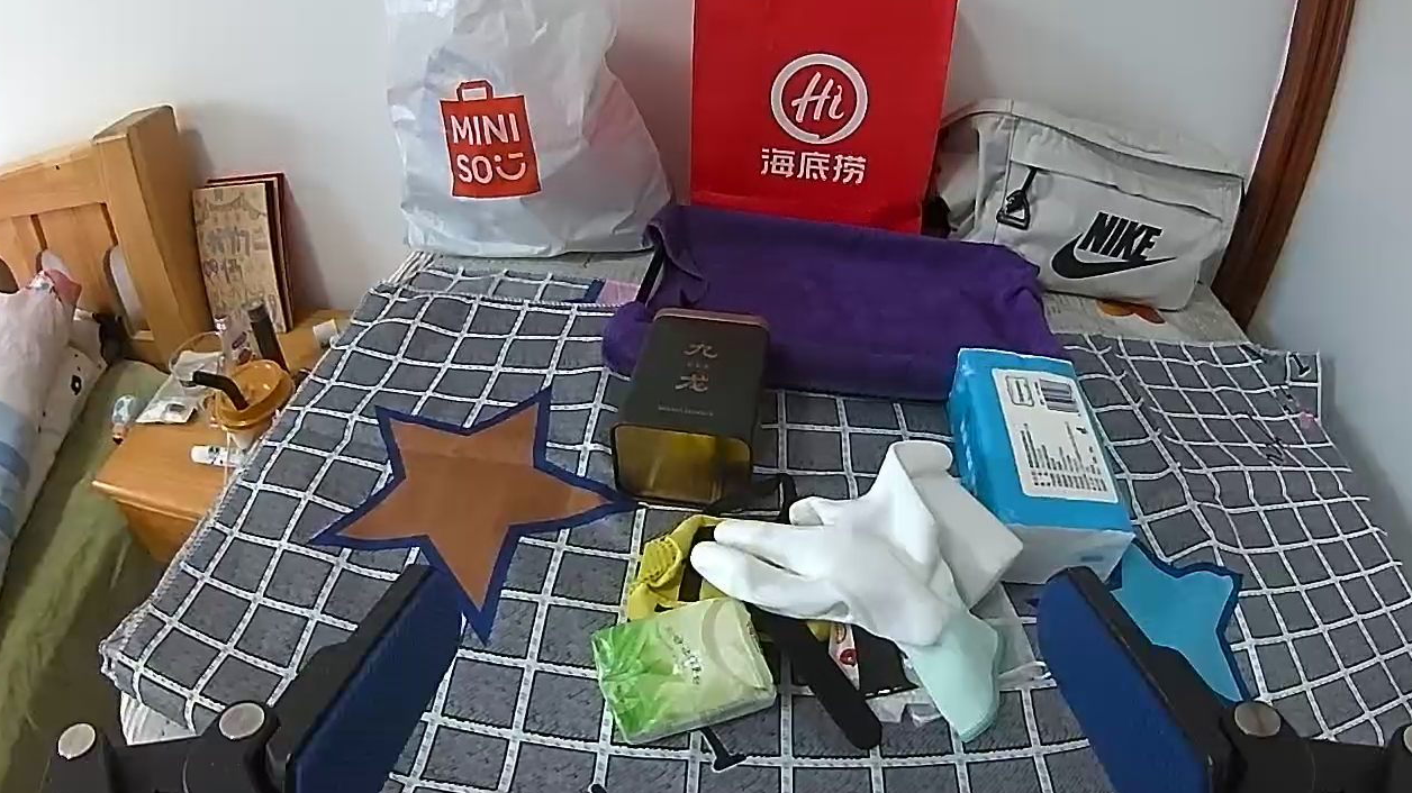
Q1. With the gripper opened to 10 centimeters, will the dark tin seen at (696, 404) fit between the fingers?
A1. Yes.

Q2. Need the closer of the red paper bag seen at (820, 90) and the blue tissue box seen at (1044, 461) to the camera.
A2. blue tissue box

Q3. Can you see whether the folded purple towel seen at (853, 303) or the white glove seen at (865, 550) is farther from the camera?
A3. folded purple towel

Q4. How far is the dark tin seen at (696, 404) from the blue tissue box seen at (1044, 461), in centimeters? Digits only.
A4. 20.6

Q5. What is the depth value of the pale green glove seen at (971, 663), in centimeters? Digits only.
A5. 29.4

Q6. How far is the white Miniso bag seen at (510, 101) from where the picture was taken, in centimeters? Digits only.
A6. 49.1

